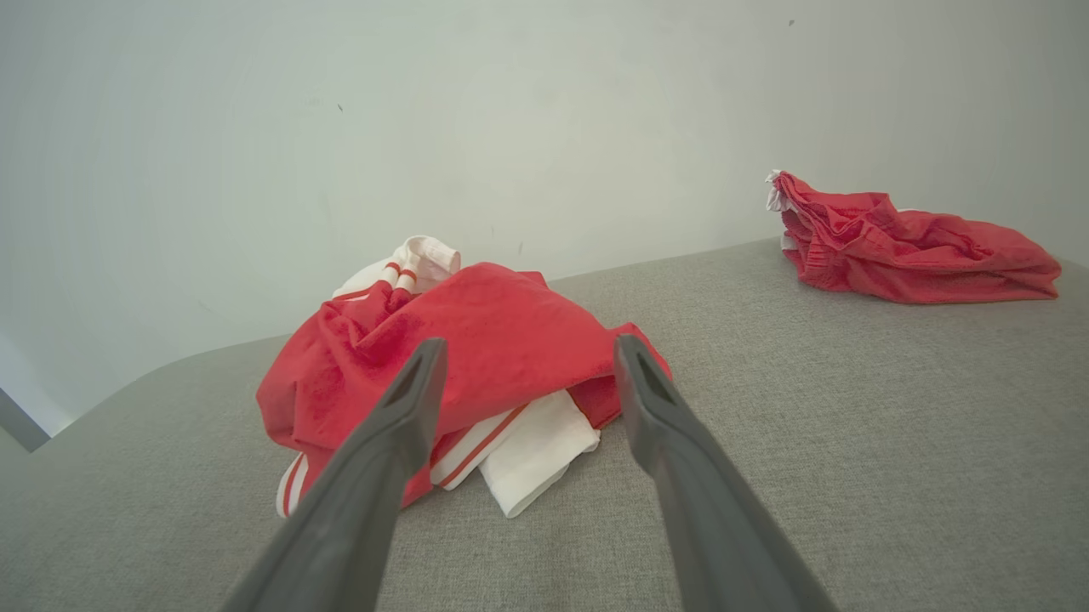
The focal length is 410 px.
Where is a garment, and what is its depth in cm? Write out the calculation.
Pixel: (902, 256)
Opposite edges: (898, 301), (917, 211)
Size in pixels = √((917 − 898)² + (301 − 211)²) = 92 px
Actual size ≈ 6.3 cm
Depth = focal length × actual size ÷ size in pixels = 410 × 6.3 ÷ 92 = 28.1 cm
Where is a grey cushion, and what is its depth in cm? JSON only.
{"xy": [894, 413], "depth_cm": 20.7}
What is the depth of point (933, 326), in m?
0.252
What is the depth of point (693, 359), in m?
0.278
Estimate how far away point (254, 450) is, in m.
0.303
